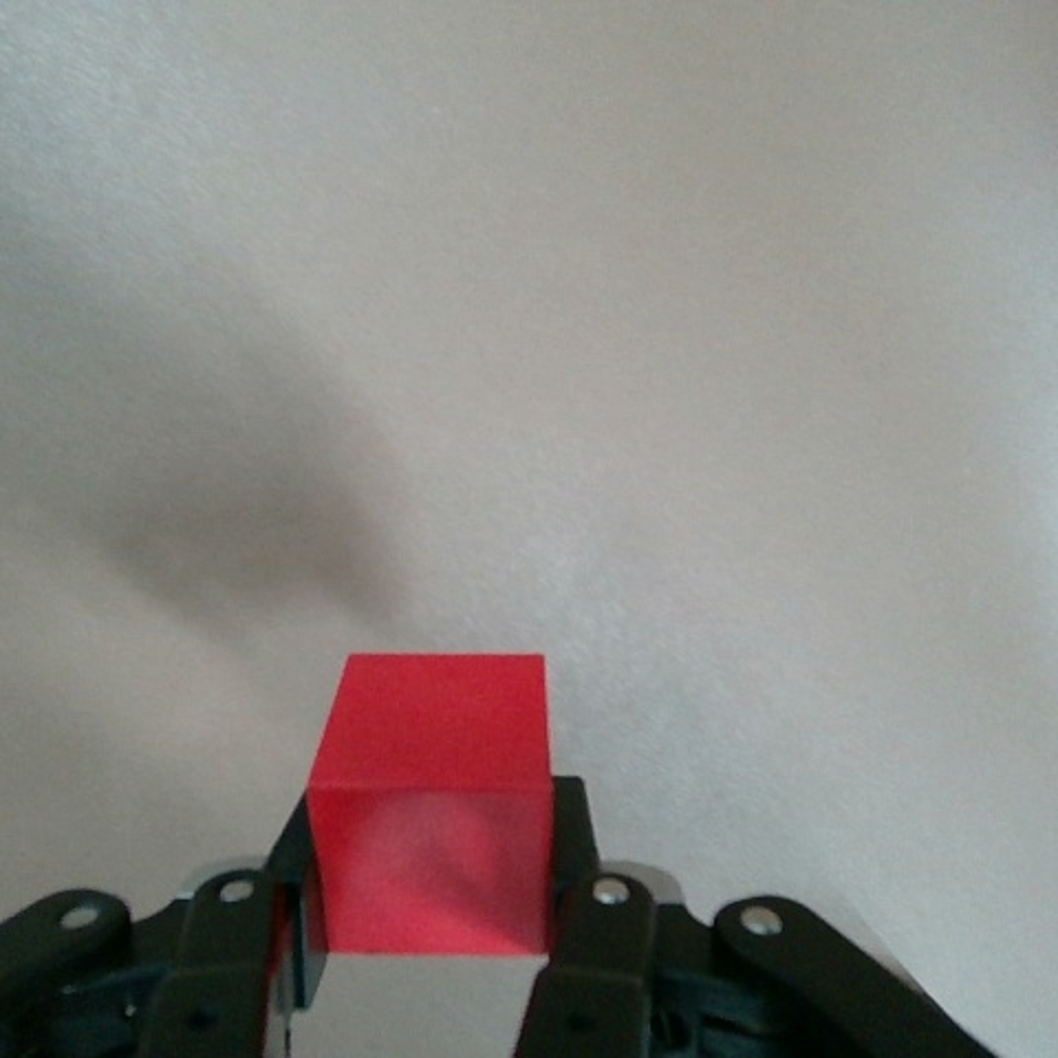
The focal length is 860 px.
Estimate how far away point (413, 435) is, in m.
0.20
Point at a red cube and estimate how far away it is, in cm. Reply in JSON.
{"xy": [430, 803], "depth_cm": 12.3}
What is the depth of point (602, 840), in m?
0.24
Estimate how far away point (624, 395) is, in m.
0.21
